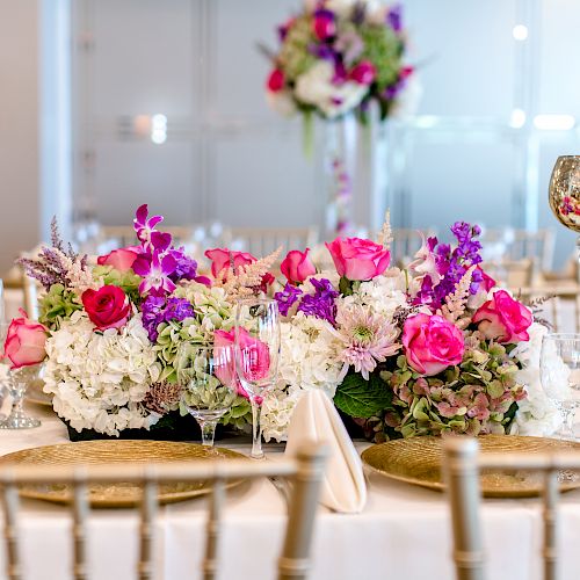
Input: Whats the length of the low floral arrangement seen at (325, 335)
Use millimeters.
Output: 686 millimeters
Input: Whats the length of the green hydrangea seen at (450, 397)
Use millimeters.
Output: 200 millimeters
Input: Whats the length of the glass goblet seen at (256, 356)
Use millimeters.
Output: 195 millimeters
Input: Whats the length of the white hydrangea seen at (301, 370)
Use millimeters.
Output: 168 millimeters
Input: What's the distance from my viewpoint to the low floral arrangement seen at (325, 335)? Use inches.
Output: 91.2 inches
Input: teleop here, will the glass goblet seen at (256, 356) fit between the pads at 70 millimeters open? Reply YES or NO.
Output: YES
